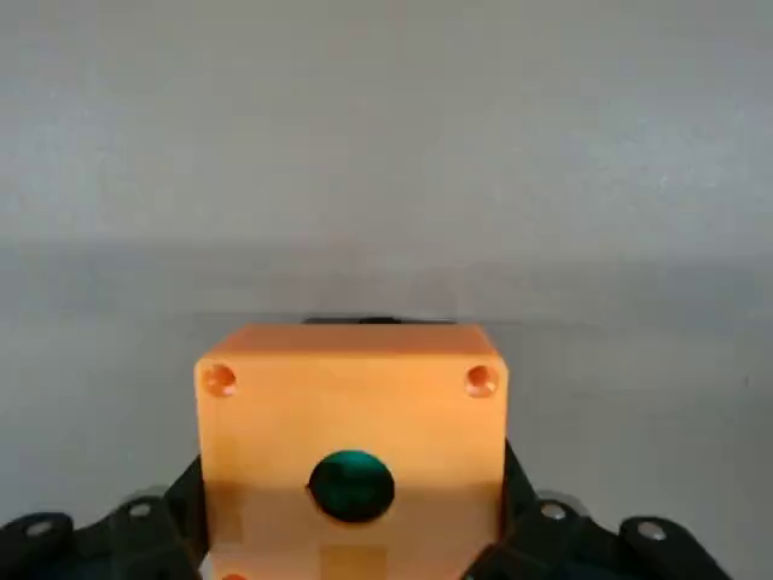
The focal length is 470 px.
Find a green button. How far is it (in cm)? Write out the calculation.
Position in the image: (350, 487)
Opposite edges: (323, 457), (380, 515)
Span in pixels = sqrt((380 - 323)**2 + (515 - 457)**2) = 81 px
Real span ~ 2.1 cm
Depth = focal length * real span / span in pixels = 470 * 2.1 / 81 = 12.2 cm
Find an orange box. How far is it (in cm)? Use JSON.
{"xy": [350, 424], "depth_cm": 11.5}
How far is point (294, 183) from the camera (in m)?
0.194
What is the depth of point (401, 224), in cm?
19.7
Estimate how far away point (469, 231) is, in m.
0.197
